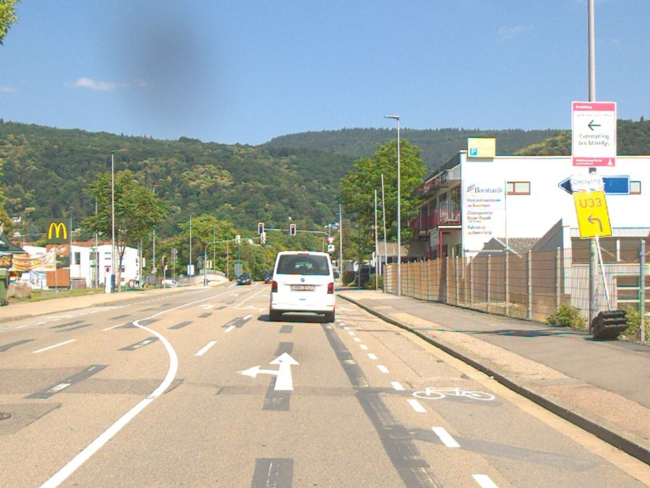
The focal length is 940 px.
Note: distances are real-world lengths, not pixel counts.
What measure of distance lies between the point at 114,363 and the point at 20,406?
4.77 m

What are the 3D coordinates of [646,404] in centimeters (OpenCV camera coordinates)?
(355, 168, 1029)

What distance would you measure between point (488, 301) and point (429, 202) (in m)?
50.2

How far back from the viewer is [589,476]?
735 centimetres

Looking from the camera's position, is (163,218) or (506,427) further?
(163,218)

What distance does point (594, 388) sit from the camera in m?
11.8

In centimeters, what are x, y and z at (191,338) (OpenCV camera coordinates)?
(-313, 211, 2199)

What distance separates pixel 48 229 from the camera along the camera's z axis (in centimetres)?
6058

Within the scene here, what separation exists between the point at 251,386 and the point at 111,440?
4.55 m

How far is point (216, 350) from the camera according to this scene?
18.4m

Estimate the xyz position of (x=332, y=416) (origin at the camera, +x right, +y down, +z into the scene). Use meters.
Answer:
(0.09, 1.80, 10.26)

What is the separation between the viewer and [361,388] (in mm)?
13044

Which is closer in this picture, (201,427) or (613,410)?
(201,427)

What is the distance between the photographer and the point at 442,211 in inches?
2874

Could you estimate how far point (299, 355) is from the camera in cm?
1760

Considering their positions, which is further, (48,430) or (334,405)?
(334,405)

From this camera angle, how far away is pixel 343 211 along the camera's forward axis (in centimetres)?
7295

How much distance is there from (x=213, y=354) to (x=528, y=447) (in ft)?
33.0

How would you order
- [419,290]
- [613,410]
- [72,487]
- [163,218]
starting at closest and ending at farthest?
[72,487], [613,410], [419,290], [163,218]

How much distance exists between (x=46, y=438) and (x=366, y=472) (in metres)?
3.20

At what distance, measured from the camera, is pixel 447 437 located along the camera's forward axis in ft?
29.7

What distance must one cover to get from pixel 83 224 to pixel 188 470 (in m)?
64.5

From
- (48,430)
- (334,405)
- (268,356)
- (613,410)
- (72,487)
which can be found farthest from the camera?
(268,356)
